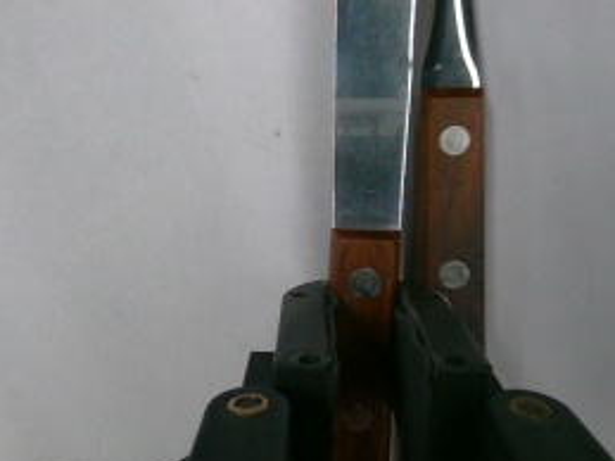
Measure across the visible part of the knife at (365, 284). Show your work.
Actual size ≈ 1.2 cm
Endpoints: (328, 283), (394, 286)
Size in the image = √((394 - 328)² + (286 - 283)²) = 66 px
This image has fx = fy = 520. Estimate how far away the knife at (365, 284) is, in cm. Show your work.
Depth = focal length · actual size / size in the image = 520 · 1.2 / 66 = 9.5 cm
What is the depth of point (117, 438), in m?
0.123
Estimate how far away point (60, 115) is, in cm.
11.2
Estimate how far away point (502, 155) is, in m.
0.109
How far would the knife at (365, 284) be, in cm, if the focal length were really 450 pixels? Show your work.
Depth = focal length · actual size / size in the image = 450 · 1.2 / 66 = 8.2 cm
